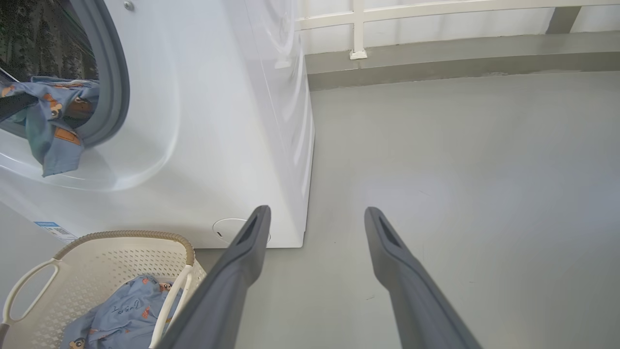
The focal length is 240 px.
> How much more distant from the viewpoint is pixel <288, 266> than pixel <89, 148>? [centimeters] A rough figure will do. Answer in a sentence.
Pixel <288, 266> sits deeper in the scene than pixel <89, 148>, by 13 centimeters.
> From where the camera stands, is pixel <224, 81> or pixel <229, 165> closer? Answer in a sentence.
Of pixel <224, 81> and pixel <229, 165>, the one in front from the camera's view is pixel <224, 81>.
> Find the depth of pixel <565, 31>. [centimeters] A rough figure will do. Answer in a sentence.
Pixel <565, 31> appears at a camera distance of 94 centimeters.
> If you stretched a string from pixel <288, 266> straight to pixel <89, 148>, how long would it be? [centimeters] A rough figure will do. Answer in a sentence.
Measured in 3D, the distance from pixel <288, 266> to pixel <89, 148> is 38 centimeters.
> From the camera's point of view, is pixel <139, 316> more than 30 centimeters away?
yes
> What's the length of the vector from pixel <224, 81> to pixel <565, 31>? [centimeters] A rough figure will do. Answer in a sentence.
The distance separating pixel <224, 81> and pixel <565, 31> is roughly 147 centimeters.
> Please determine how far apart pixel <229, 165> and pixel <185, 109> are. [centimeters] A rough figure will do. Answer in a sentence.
Measured point to point, pixel <229, 165> and pixel <185, 109> are 9 centimeters apart.
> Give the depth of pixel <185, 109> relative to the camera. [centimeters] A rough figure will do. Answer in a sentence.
The range from the camera to pixel <185, 109> is 26 centimeters.
